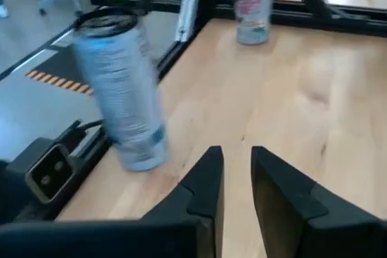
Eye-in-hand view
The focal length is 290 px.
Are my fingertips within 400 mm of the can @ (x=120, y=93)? Yep.
